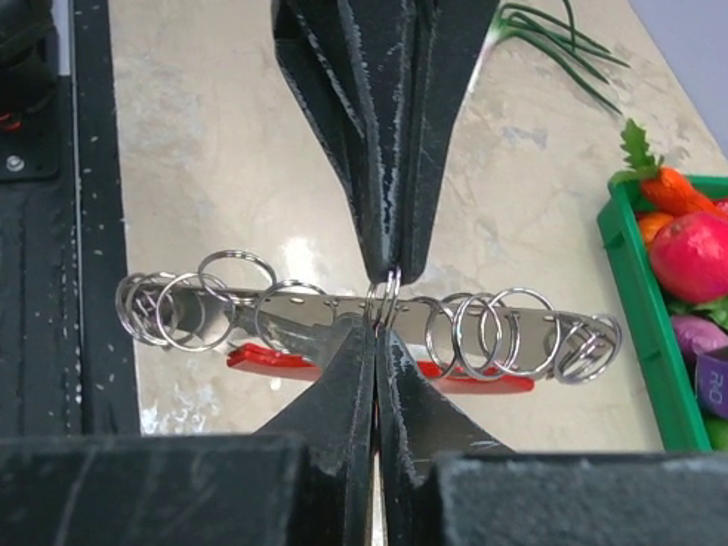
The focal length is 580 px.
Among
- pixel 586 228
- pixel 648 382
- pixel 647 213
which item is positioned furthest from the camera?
pixel 586 228

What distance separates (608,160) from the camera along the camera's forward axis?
0.671 meters

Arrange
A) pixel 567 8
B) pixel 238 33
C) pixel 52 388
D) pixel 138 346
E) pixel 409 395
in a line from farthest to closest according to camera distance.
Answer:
pixel 567 8 → pixel 238 33 → pixel 138 346 → pixel 52 388 → pixel 409 395

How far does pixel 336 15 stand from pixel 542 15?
28.17 inches

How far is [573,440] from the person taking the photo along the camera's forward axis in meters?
0.506

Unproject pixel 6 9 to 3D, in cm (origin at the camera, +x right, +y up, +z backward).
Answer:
(-27.9, 20.5, -45.6)

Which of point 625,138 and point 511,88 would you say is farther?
point 511,88

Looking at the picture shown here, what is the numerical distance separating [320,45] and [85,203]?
0.462 metres

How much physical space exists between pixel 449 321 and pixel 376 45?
0.075 metres

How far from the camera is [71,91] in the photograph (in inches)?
23.43

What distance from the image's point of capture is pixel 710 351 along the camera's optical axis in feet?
1.531

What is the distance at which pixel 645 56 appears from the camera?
0.773 meters

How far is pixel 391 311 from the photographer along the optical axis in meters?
0.151

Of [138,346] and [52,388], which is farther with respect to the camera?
[138,346]

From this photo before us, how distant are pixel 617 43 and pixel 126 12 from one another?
2.051 feet

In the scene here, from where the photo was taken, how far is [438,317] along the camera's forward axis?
0.158 metres

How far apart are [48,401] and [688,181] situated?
62.6cm

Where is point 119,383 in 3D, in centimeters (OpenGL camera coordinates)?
(-19.6, -8.9, -46.9)

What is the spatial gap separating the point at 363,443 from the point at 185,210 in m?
0.506

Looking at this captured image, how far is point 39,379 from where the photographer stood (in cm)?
45.6

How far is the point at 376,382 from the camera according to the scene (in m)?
0.107

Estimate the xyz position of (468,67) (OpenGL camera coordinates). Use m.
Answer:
(0.023, 0.045, -0.128)

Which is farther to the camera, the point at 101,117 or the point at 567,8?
the point at 567,8
